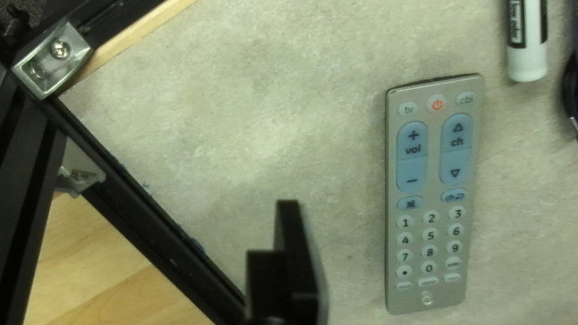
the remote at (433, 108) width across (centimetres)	5
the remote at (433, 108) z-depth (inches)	12
